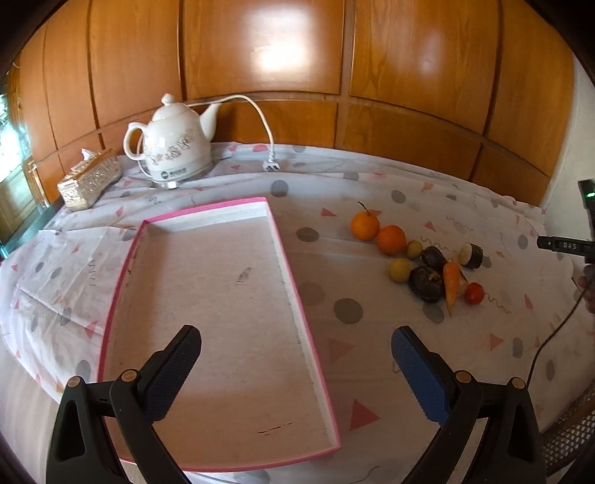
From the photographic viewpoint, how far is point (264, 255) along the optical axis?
26.4 centimetres

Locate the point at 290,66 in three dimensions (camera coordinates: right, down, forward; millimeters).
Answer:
(-11, -412, 359)

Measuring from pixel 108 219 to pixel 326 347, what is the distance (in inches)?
17.98

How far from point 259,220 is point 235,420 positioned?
24.6cm

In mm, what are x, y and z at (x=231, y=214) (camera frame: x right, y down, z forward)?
(-92, -63, 311)

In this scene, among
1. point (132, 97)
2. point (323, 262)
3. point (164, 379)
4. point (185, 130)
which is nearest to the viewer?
point (164, 379)

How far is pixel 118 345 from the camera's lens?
160 millimetres

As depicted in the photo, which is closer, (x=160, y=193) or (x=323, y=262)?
(x=323, y=262)

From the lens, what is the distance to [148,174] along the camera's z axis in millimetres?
438

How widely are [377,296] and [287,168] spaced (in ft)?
1.112

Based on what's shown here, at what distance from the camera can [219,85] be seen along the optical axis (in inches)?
15.55

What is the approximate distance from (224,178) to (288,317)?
11.32 inches

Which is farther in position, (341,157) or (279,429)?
(341,157)

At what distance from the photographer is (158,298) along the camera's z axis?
0.705ft

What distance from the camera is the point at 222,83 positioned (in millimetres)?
391

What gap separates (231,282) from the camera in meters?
0.235

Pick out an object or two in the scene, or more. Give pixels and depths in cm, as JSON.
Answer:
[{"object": "small red tomato", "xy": [474, 293], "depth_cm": 21.7}, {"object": "carrot", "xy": [451, 281], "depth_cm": 21.1}, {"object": "desk", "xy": [353, 346], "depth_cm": 19.1}, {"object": "pink tray", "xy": [248, 310], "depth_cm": 21.2}]

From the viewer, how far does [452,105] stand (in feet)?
1.140
